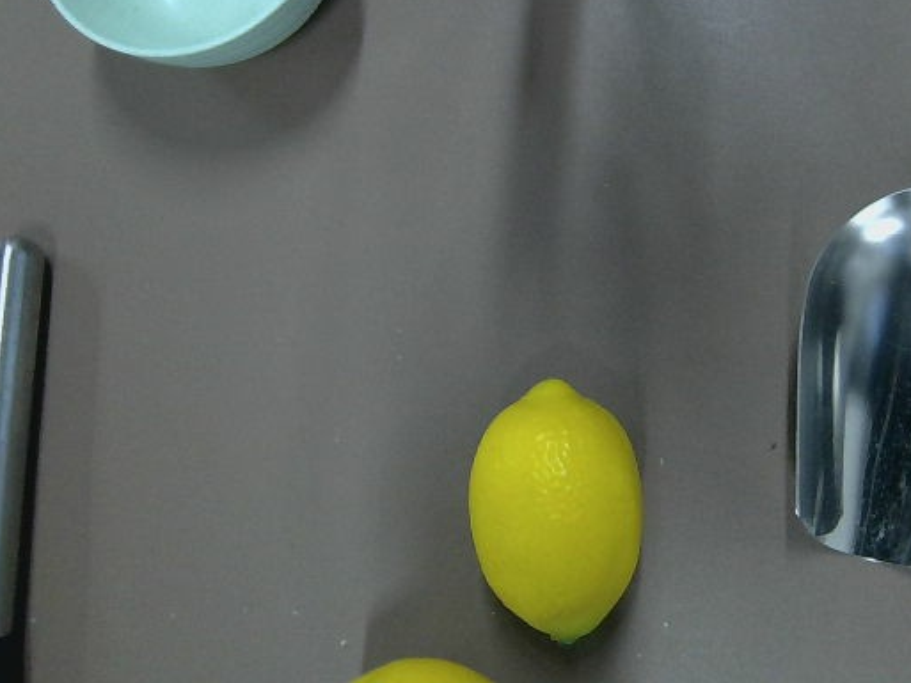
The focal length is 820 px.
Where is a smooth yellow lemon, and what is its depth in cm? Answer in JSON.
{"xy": [554, 476], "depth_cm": 28.3}
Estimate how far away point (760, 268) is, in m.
0.348
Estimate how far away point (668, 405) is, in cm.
34.4
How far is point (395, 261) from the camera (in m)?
0.368
